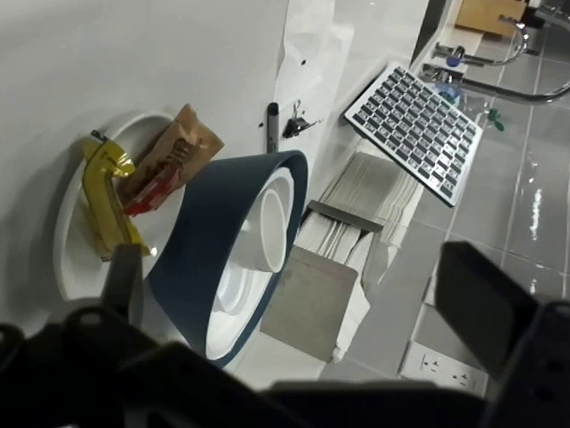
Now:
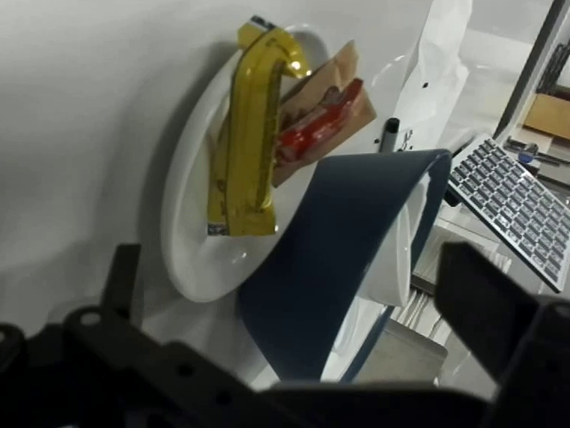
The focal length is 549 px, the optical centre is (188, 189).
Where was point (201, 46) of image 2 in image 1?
[62, 150]
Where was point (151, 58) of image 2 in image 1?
[24, 176]
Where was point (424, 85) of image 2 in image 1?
[302, 63]
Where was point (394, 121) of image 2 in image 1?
[273, 105]
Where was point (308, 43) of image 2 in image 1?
[145, 124]
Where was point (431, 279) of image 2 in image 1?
[349, 207]
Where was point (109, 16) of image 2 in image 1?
out of view
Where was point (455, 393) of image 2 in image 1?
on the gripper
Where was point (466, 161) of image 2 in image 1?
[373, 96]
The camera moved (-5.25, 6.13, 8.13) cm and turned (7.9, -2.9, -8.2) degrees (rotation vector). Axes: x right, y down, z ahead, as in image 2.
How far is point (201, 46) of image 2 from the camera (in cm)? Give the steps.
Match in image 1: (62, 150)
Lens distortion: small
With the camera's turn undone = (62, 150) rotated by (-7.9, 2.9, 8.2) degrees = (93, 210)
Shift in y = 210 - 46 = 164 px
Pixels from centre = 210 - 189 = 21 px
Depth = (focal length * move down - pixels from centre * move ahead) / shift = (549 * 6.13 - 21 * 8.13) / 164 = (3365.37 - 170.73) / 164 = 3194.64 / 164 = 19.5 cm
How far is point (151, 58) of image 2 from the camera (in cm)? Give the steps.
Match in image 1: (24, 176)
Lens distortion: small
With the camera's turn undone = (24, 176) rotated by (-7.9, 2.9, 8.2) degrees = (51, 230)
Shift in y = 230 - 58 = 172 px
Pixels from centre = 230 - 189 = 41 px
Depth = (focal length * move down - pixels from centre * move ahead) / shift = (549 * 6.13 - 41 * 8.13) / 172 = (3365.37 - 333.33) / 172 = 3032.04 / 172 = 17.6 cm
